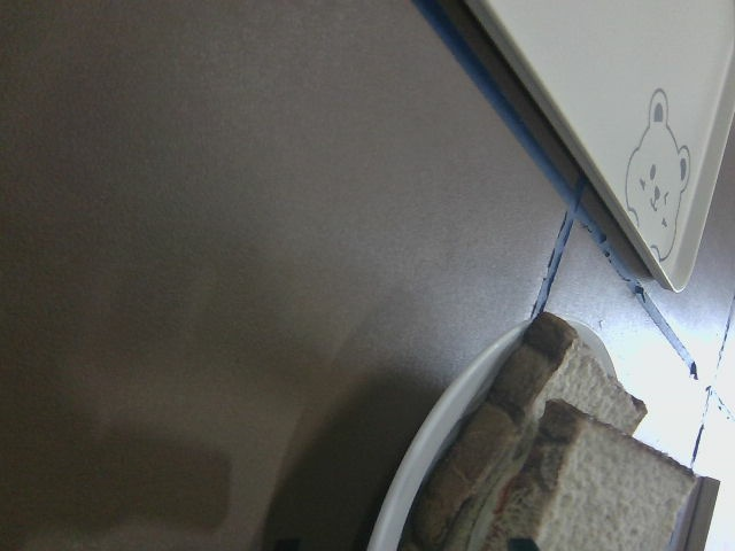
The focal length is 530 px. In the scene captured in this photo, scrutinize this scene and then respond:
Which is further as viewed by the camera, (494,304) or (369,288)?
(494,304)

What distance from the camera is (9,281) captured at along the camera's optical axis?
0.366ft

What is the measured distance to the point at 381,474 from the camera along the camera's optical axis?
0.663 feet

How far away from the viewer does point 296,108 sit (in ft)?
0.507

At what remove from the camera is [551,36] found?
0.798 ft

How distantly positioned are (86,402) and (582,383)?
0.557ft

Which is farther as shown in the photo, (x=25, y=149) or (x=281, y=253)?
(x=281, y=253)

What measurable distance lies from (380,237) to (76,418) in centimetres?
10.6

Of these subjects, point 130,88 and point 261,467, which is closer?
point 130,88

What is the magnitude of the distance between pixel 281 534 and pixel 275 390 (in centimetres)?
4.9

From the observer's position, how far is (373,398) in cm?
19.3

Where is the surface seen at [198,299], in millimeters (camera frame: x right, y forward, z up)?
(-45, 141, -5)

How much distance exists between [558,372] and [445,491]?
58mm

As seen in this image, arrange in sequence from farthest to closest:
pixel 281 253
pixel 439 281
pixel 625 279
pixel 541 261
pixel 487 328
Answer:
pixel 625 279 > pixel 541 261 > pixel 487 328 > pixel 439 281 > pixel 281 253

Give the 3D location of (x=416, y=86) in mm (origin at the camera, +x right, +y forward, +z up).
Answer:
(17, 187, 67)

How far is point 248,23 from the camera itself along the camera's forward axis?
5.54 inches

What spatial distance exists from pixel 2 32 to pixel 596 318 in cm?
30.8

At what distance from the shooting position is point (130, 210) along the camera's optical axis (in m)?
0.127

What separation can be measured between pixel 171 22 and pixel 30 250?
2.45 inches

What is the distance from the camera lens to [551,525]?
0.176 metres

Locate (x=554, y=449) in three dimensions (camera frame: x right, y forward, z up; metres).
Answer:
(0.062, 0.178, -0.057)

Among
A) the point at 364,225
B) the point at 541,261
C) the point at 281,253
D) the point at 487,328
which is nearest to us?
the point at 281,253

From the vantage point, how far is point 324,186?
0.165 meters
